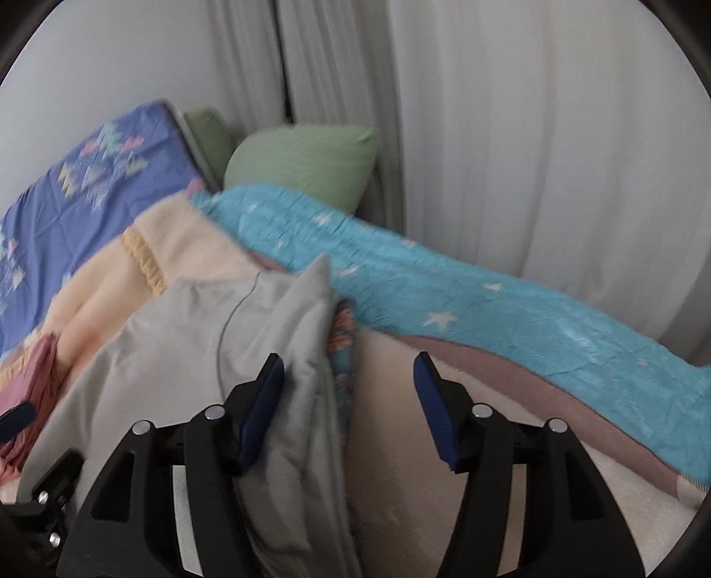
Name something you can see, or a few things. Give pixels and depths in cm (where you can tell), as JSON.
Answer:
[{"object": "patterned cloth", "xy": [344, 347]}, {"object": "grey garment", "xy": [200, 355]}, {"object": "turquoise star quilt", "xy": [444, 293], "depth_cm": 22.8}]

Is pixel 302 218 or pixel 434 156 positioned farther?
pixel 434 156

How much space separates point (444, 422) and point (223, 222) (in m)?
0.468

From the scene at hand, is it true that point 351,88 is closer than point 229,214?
No

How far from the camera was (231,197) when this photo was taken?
487 millimetres

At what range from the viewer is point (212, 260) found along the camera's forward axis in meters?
0.322

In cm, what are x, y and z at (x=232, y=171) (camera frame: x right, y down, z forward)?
(-35.9, -35.3, 71.3)

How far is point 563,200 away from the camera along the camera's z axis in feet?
1.168

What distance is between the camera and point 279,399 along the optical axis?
9.8 centimetres

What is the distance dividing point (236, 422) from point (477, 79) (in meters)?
0.566

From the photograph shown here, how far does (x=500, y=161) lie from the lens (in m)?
0.419

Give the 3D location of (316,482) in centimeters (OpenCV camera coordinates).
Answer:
(-1.2, 6.4, 7.4)

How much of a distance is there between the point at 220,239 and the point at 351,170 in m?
0.248

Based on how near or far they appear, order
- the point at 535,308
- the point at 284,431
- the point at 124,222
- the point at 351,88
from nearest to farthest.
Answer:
the point at 284,431 < the point at 535,308 < the point at 351,88 < the point at 124,222

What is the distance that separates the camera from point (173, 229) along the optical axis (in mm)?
349

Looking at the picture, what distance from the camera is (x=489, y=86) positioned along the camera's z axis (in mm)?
342

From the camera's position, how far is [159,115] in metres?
0.628

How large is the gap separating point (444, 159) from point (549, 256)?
0.294 meters
